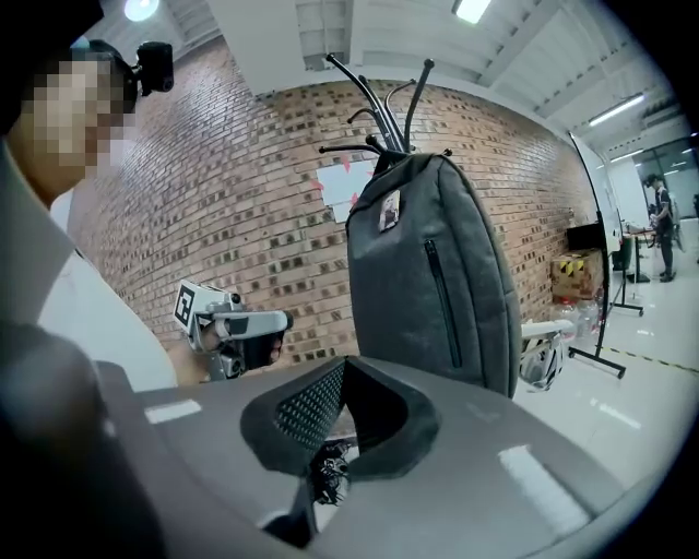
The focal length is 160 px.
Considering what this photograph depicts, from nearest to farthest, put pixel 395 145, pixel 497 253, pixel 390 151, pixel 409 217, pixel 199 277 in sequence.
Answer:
pixel 497 253
pixel 409 217
pixel 390 151
pixel 395 145
pixel 199 277

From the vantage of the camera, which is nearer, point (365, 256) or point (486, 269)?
point (486, 269)

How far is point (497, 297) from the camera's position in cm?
15.5

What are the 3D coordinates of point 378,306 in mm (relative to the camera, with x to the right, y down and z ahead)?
(44, 45, 257)

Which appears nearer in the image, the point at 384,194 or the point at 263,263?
the point at 384,194

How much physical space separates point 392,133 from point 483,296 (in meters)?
0.418

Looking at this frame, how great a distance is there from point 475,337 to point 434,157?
254 millimetres

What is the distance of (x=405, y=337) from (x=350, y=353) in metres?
0.676

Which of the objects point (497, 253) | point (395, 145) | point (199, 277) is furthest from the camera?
point (199, 277)

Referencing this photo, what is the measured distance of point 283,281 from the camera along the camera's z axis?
30.77 inches

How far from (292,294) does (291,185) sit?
0.563m

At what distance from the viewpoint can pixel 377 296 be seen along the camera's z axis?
25.7 centimetres

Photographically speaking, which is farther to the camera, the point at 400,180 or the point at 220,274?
the point at 220,274

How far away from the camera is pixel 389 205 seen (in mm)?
253

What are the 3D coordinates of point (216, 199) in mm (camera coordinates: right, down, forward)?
(-761, -449, 736)

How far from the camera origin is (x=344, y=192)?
2.540ft

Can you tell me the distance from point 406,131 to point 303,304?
0.774 meters

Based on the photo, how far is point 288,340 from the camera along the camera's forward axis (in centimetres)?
79.5

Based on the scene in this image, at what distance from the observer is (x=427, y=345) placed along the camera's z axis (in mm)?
203

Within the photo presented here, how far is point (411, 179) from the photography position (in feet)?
0.778

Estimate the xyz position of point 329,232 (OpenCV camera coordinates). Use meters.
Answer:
(-0.103, -0.224, 0.784)

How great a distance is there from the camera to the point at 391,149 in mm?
341

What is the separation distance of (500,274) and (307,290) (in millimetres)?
747
